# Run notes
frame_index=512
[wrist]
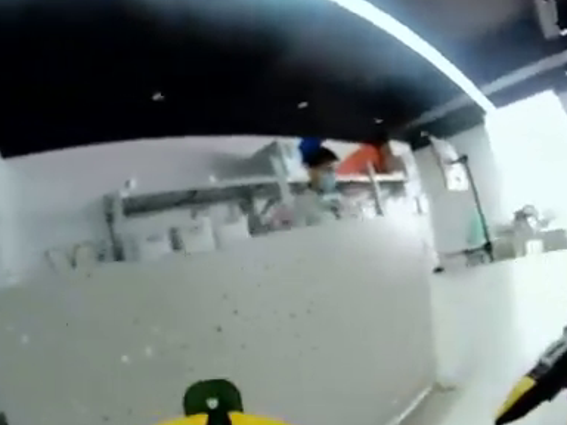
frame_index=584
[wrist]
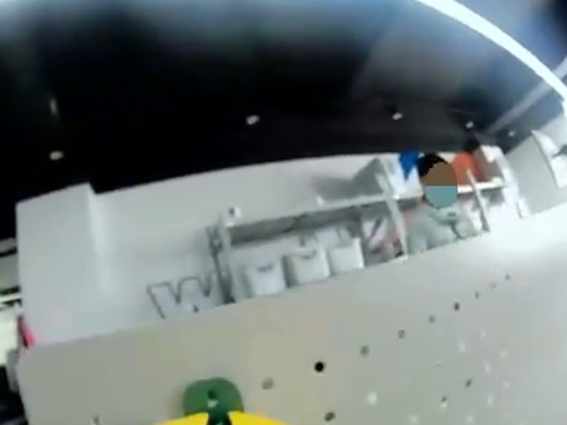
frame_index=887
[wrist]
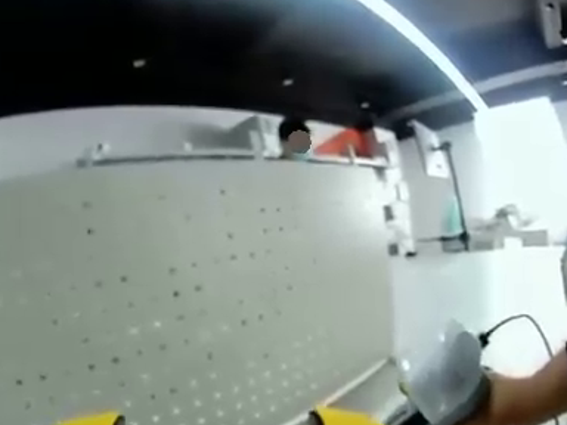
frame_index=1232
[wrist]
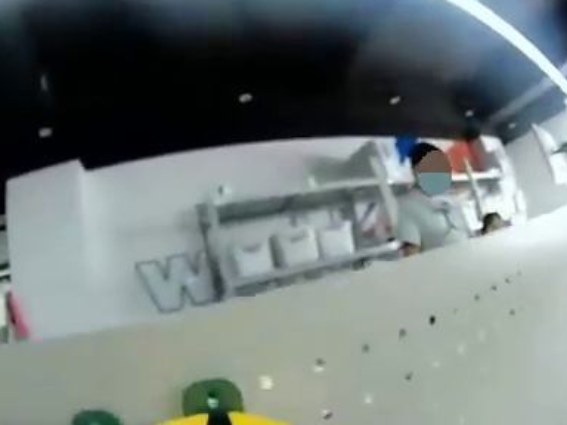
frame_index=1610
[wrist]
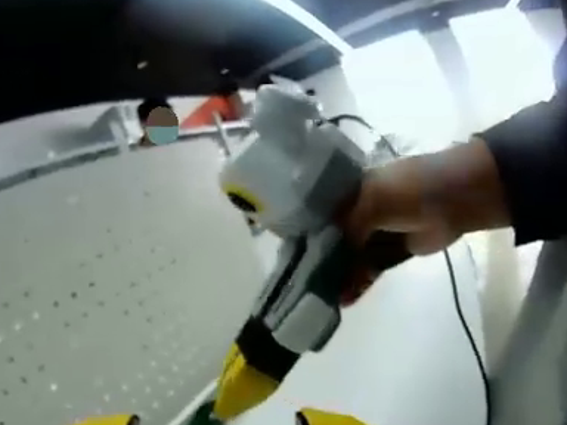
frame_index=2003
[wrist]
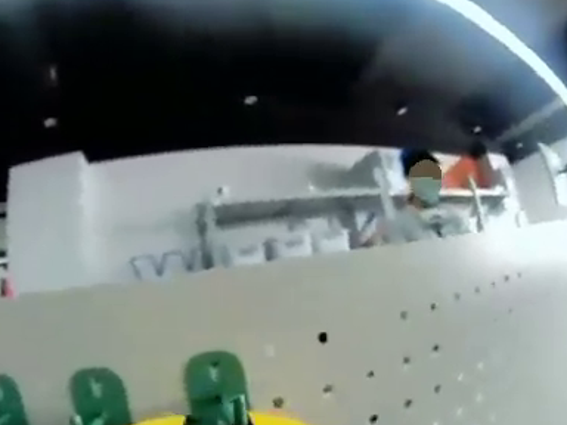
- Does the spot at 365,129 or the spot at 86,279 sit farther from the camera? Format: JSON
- {"value": "spot at 365,129"}
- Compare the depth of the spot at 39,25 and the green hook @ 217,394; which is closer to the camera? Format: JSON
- {"value": "green hook @ 217,394"}
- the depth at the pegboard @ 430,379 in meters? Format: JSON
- {"value_m": 0.15}
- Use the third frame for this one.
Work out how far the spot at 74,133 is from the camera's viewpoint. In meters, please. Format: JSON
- {"value_m": 2.27}
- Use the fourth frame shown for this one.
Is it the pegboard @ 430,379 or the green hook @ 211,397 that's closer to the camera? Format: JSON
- {"value": "green hook"}
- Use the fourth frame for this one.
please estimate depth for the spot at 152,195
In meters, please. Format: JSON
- {"value_m": 2.53}
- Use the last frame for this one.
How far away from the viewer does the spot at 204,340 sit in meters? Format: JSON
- {"value_m": 0.12}
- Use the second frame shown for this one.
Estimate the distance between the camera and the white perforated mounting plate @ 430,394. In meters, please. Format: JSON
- {"value_m": 0.14}
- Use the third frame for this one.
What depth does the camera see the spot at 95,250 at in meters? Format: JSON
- {"value_m": 0.25}
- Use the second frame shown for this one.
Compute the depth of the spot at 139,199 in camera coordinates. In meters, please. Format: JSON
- {"value_m": 2.59}
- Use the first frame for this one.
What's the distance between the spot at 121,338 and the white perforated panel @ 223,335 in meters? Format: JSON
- {"value_m": 0.11}
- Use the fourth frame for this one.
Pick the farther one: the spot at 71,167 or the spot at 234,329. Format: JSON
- {"value": "spot at 71,167"}
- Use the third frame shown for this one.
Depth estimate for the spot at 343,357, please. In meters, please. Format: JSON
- {"value_m": 0.46}
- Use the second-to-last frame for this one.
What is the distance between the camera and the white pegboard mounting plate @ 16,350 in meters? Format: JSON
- {"value_m": 0.20}
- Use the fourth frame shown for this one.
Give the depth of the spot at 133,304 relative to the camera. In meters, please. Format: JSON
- {"value_m": 2.20}
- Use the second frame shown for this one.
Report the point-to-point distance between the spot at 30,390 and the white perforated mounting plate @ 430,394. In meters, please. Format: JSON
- {"value_m": 0.21}
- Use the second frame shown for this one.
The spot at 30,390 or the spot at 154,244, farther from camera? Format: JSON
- {"value": "spot at 154,244"}
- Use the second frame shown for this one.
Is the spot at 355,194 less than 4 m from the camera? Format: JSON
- {"value": true}
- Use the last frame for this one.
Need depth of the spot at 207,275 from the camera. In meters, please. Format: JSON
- {"value_m": 0.13}
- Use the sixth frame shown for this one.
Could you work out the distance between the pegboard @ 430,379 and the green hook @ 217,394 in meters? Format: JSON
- {"value_m": 0.13}
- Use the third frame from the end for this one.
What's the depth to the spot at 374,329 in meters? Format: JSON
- {"value_m": 0.15}
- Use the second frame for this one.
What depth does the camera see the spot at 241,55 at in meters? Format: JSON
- {"value_m": 2.03}
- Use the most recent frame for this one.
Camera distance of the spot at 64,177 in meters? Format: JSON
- {"value_m": 2.16}
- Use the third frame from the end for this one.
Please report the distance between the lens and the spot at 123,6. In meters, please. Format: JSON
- {"value_m": 1.41}
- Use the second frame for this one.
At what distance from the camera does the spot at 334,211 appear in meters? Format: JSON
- {"value_m": 2.56}
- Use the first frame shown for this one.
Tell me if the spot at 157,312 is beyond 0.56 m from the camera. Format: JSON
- {"value": false}
